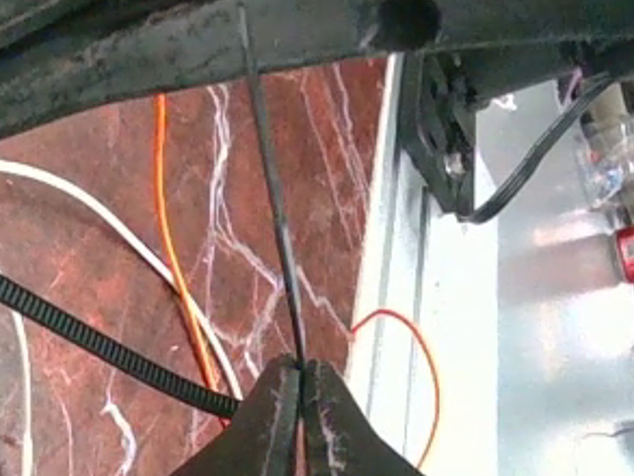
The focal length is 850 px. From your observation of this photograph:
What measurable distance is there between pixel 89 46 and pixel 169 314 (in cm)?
11.9

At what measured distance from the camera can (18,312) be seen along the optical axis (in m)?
0.17

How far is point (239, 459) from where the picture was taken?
0.09 m

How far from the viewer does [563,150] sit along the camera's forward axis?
2.337 feet

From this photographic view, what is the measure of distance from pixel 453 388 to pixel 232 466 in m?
0.28

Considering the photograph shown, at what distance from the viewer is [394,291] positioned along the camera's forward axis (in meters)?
0.33

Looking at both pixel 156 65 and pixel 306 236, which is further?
pixel 306 236

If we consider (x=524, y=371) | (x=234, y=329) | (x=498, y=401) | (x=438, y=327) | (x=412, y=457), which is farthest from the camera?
(x=524, y=371)

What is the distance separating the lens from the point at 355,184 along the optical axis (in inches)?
12.91

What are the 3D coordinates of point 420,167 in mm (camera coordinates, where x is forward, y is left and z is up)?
(387, -47, 32)

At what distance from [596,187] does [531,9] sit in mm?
701

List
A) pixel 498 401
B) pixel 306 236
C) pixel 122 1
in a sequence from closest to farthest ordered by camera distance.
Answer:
pixel 122 1 → pixel 306 236 → pixel 498 401

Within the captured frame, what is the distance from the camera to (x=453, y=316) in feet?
1.24

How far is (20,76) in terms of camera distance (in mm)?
97

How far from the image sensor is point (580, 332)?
0.61 m

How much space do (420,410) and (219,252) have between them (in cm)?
12.5

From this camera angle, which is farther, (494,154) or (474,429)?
(494,154)

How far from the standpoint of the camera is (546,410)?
0.47m

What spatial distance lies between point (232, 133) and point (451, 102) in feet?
0.61

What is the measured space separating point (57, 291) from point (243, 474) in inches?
3.95

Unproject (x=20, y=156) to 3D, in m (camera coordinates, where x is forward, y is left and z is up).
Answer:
(0.176, 0.062, 0.017)

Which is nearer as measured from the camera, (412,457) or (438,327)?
(412,457)

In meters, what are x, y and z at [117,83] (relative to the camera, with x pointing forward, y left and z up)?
(0.100, 0.024, 0.018)
